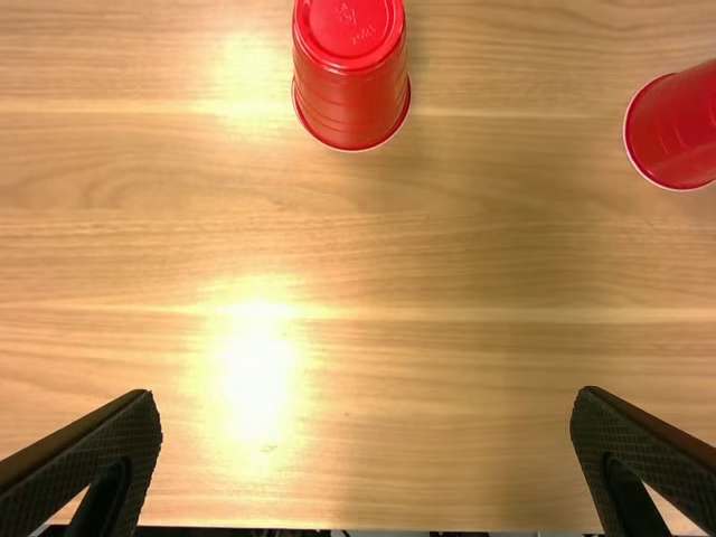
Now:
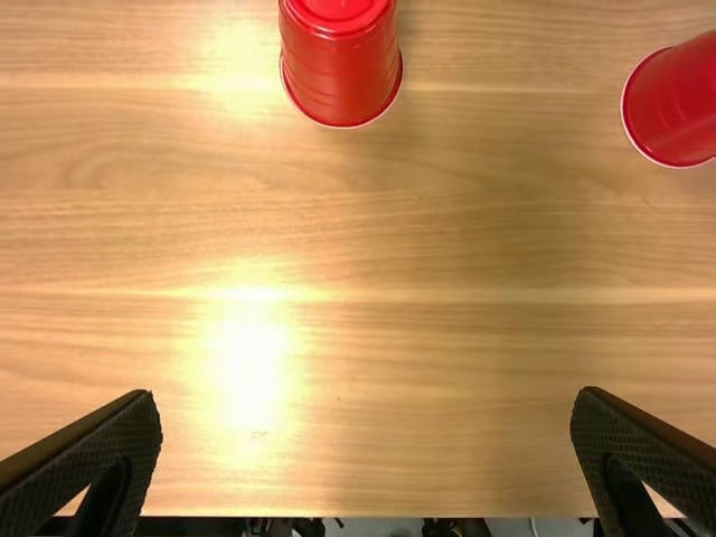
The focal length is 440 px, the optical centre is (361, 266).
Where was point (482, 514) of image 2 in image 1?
[487, 528]
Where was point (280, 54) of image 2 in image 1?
[292, 80]
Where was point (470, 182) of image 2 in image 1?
[476, 204]
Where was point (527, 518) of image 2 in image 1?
[533, 533]
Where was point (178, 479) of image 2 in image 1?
[190, 491]
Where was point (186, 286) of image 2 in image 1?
[200, 303]
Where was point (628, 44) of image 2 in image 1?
[630, 70]
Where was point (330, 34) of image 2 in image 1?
[341, 69]
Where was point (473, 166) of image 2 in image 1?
[479, 188]
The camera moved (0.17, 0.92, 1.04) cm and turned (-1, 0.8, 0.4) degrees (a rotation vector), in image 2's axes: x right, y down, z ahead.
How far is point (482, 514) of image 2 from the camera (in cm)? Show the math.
Same point in image 1: (487, 528)
Lens distortion: small
Without the rotation = (487, 528) rotated by (1, -0.8, -0.4) degrees = (481, 516)
Disparity in y = 516 - 514 = 2 px, too small to triangulate
Estimated depth ≈ 35.2 cm
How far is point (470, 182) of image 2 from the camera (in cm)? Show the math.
Same point in image 1: (476, 204)
Lens distortion: small
Without the rotation = (476, 204) rotated by (1, -0.8, -0.4) degrees = (469, 196)
Disparity in y = 196 - 182 = 14 px
Pixels from centre = 196 - 266 = -70 px
Depth = (focal length · move down - pixels from centre · move ahead) / disparity = (440 · 0.92 - (-70) · 1.04) / 14 = (404.8 - (-72.8)) / 14 = 477.6 / 14 = 34.1 cm
